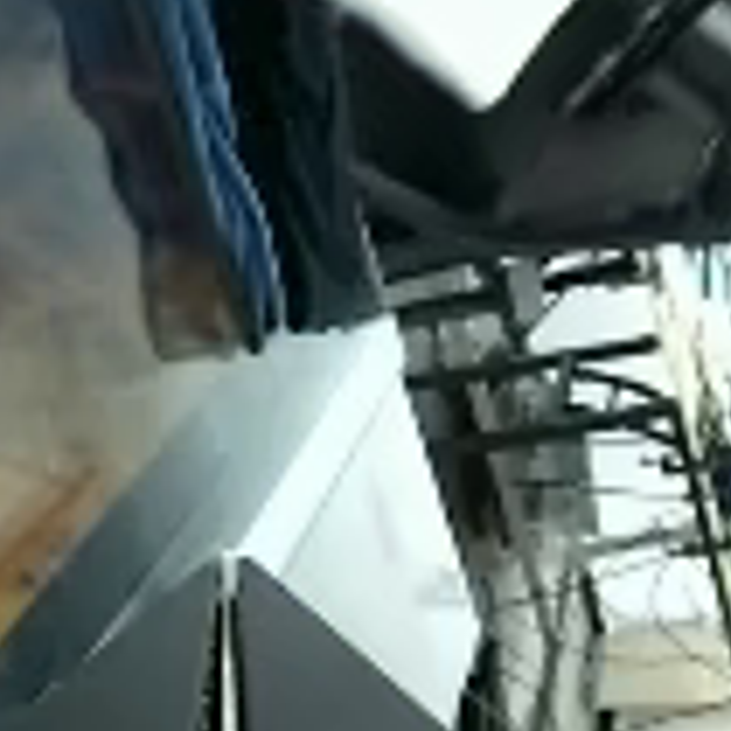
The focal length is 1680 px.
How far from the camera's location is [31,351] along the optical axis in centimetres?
75.5

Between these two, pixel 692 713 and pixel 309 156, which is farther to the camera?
pixel 692 713

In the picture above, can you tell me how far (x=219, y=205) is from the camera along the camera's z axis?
0.918 meters

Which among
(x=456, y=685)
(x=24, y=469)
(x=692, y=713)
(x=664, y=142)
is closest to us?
(x=24, y=469)

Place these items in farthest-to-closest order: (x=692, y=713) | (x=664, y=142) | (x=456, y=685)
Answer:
1. (x=692, y=713)
2. (x=664, y=142)
3. (x=456, y=685)

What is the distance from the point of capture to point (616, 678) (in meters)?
4.490

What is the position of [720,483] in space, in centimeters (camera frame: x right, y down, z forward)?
(58.8, 19.7, 284.4)

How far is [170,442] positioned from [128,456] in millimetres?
55

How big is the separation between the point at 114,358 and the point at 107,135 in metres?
0.123

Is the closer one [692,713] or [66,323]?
[66,323]

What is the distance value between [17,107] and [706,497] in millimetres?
2208

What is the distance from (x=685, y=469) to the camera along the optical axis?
112.53 inches

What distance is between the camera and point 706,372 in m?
3.013

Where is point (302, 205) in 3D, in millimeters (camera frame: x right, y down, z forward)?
(-36, -92, 959)

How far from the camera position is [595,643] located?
15.123 ft

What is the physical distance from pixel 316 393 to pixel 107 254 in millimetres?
284

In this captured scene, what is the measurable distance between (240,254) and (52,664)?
292 millimetres

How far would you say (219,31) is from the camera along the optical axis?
93.6 cm

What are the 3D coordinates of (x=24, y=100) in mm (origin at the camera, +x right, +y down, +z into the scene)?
(-163, -127, 791)

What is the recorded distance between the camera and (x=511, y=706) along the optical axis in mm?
3841

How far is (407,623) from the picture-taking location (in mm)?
1182

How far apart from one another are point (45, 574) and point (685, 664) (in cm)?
390.9
